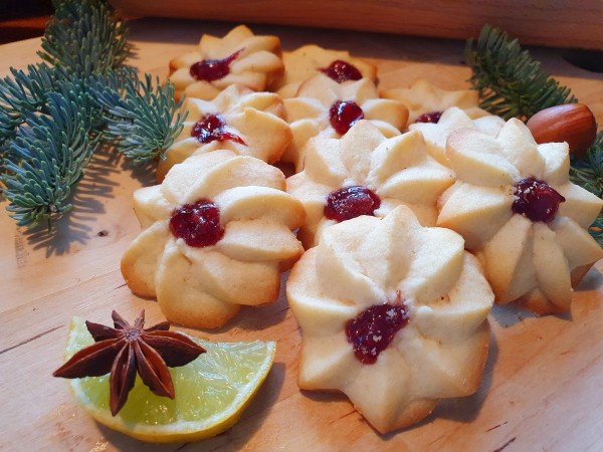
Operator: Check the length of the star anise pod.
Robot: I'd put the star anise pod at 0.036 metres.
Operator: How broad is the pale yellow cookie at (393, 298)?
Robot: That'd be about 0.051 metres.
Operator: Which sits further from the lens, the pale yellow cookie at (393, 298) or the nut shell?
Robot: It would be the nut shell.
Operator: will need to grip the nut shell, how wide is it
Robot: I'd put it at 0.015 metres.
